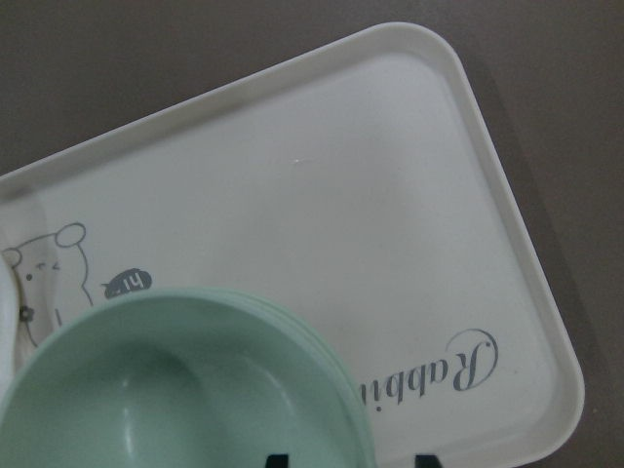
Input: In this picture, how far from the camera is pixel x=279, y=194 (centimeters)? Format: JSON
Output: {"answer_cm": 24.0}
Input: Give the depth of pixel x=581, y=240 relative to the camera. I need it in centimeters. Format: JSON
Output: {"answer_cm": 22.1}
Input: How far into the scene is pixel x=557, y=392, counting from the camera (centimeters)? Format: JSON
Output: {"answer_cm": 21.5}
Input: How much distance separates the camera from pixel x=413, y=27 (centimeters)? Format: JSON
Output: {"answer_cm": 22.5}
